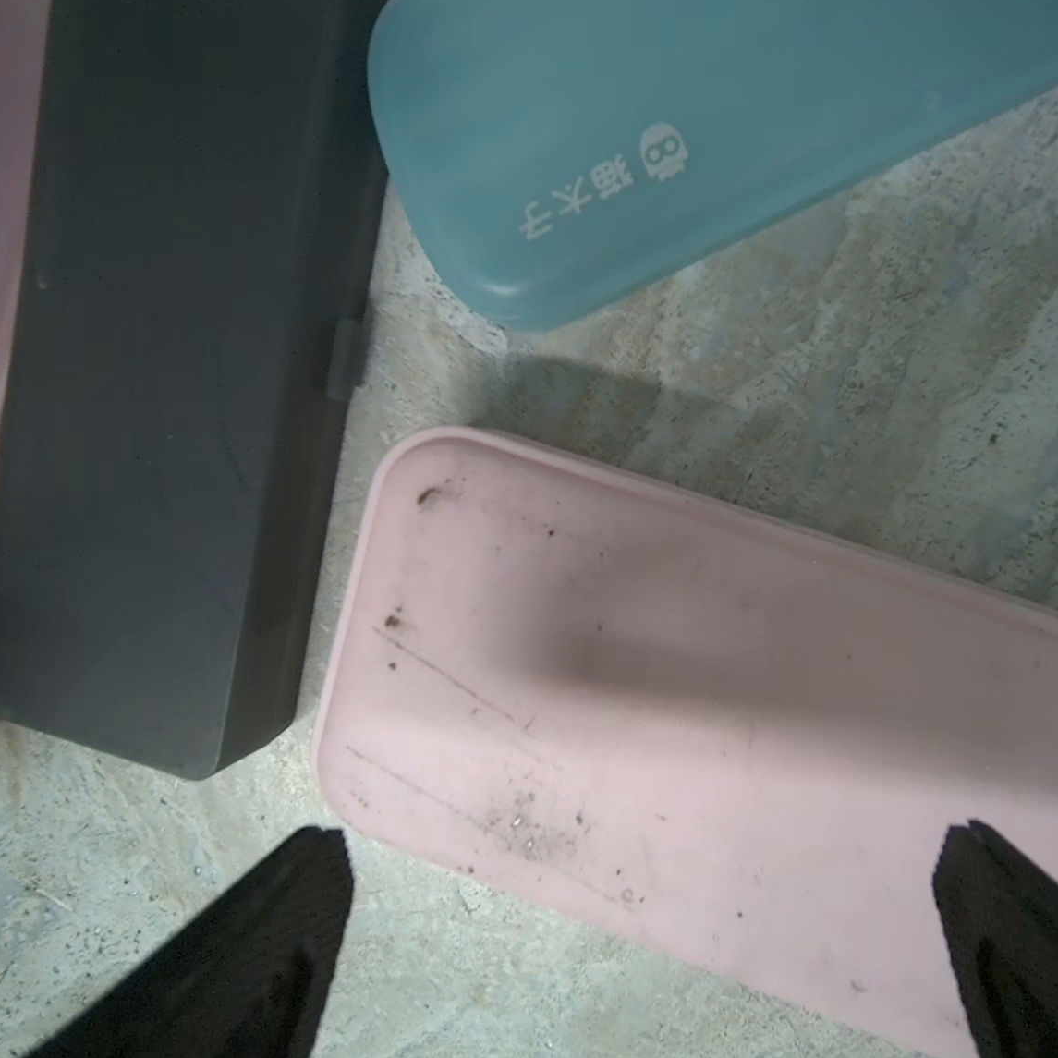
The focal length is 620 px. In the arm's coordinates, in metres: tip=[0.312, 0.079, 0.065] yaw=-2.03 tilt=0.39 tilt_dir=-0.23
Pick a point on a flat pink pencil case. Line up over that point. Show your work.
Flat pink pencil case: pixel (784, 726)
Going straight down, the gripper lands at: (639, 761)
Gap right in the picture ≈ 0.028 m
Gap up in the picture ≈ 0.008 m
Picture right, in the arm's axes = (cos(yaw), sin(yaw)) = (cos(-2.03), sin(-2.03)) = (-0.443, -0.896)
Picture up, in the arm's axes = (-sin(yaw), cos(yaw)) = (0.896, -0.443)
Move = gap right × picture right + gap up × picture up = 0.028 × (-0.443, -0.896) + 0.008 × (0.896, -0.443) = (-0.005, -0.029) m
New position = tip + move = (0.312, 0.079) + (-0.005, -0.029) = (0.307, 0.050) m
Distance to move = √((-0.005)² + (-0.029)²) = 0.029 m
Lined up before the move (within 0.02 m)? 0.029 ≥ 0.02, so no
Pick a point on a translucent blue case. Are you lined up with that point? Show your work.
Translucent blue case: pixel (688, 102)
Going straight down, the gripper lands at: (639, 761)
Gap right in the picture ≈ 0.007 m
Gap up in the picture ≈ 0.126 m
Picture right, in the arm's axes = (cos(yaw), sin(yaw)) = (cos(-2.03), sin(-2.03)) = (-0.443, -0.896)
Picture up, in the arm's axes = (-sin(yaw), cos(yaw)) = (0.896, -0.443)
Move = gap right × picture right + gap up × picture up = 0.007 × (-0.443, -0.896) + 0.126 × (0.896, -0.443) = (0.110, -0.062) m
New position = tip + move = (0.312, 0.079) + (0.110, -0.062) = (0.422, 0.017) m
Distance to move = √(0.110² + (-0.062)²) = 0.126 m
Lined up (within 0.02 m)? 0.126 ≥ 0.02, so no
